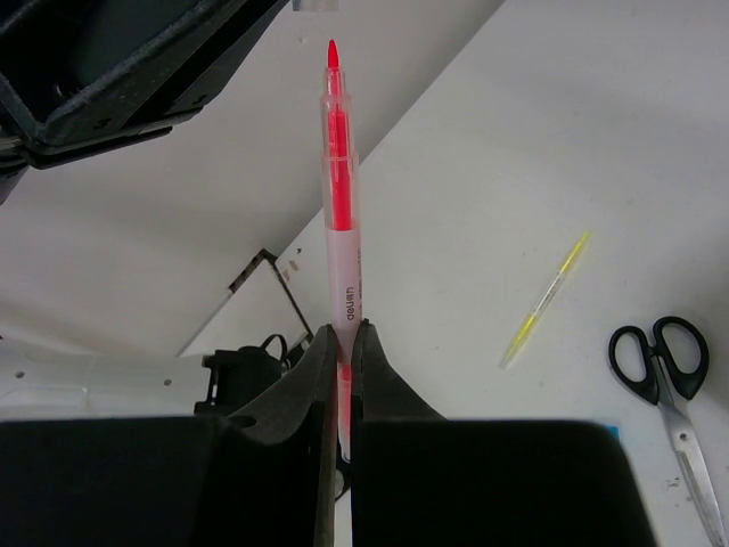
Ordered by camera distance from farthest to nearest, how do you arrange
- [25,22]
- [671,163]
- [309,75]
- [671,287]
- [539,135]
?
[309,75]
[539,135]
[671,163]
[671,287]
[25,22]

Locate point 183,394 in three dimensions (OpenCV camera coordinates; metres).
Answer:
(-0.165, 0.107, 0.404)

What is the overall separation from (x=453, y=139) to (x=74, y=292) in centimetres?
58.0

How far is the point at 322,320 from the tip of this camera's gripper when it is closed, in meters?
0.446

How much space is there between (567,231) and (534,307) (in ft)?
0.265

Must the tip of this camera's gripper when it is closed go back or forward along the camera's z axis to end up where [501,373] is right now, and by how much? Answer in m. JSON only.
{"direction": "forward", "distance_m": 0.261}

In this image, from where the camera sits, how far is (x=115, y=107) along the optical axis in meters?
0.110

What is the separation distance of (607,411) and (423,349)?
0.184 meters

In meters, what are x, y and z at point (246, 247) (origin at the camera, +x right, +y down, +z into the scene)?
(-0.194, -0.047, 0.729)

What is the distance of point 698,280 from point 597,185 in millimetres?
130

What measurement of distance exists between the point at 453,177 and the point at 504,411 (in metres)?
0.289

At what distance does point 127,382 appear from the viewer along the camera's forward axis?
398mm

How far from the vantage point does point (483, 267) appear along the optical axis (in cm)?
47.1

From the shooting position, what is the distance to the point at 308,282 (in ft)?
2.123

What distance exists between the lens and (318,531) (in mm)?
69

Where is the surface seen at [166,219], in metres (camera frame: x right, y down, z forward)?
(-0.290, -0.083, 0.650)

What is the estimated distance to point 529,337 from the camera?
0.408 meters

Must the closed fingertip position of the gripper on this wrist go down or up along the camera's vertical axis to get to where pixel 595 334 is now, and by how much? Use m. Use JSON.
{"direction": "down", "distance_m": 0.029}

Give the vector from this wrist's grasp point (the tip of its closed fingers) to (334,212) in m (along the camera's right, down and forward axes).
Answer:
(-0.003, -0.036, -0.032)

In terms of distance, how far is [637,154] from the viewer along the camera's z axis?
417 mm

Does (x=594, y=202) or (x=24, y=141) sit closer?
(x=24, y=141)

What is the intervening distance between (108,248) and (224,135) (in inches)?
9.20

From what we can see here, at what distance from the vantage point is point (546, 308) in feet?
1.345

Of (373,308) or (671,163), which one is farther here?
(373,308)

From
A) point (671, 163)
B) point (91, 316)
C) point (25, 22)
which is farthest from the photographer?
point (91, 316)

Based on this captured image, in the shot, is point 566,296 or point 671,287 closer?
point 671,287

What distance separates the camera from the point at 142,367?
40.8 cm
